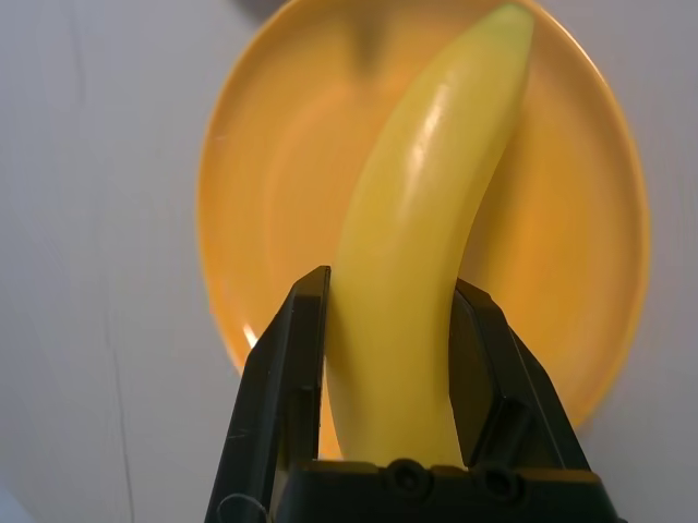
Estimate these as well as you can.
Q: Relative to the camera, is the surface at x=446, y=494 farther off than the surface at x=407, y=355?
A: No.
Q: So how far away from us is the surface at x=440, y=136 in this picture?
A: ~10.6cm.
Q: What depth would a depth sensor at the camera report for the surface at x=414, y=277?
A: ~10.7cm.
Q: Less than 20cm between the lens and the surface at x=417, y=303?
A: Yes.
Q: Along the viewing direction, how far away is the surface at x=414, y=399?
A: ~10.7cm.
